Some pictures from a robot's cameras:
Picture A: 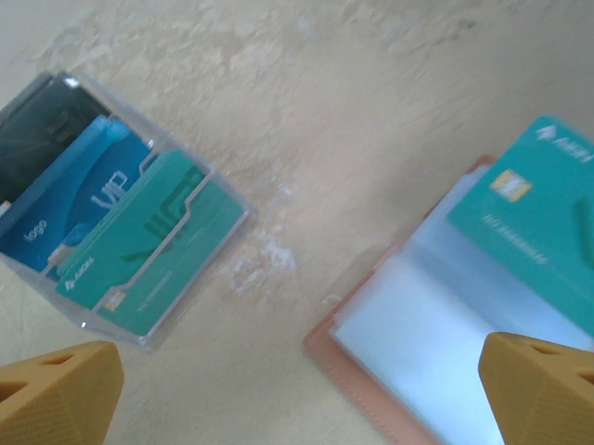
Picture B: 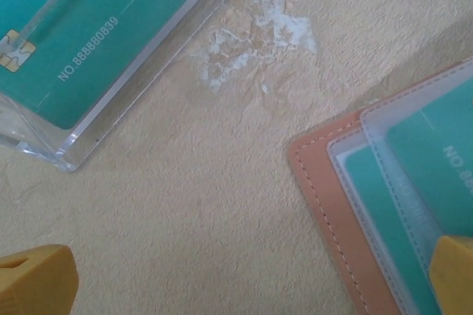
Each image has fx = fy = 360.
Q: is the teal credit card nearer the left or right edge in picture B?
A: right
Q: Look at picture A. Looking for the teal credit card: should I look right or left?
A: left
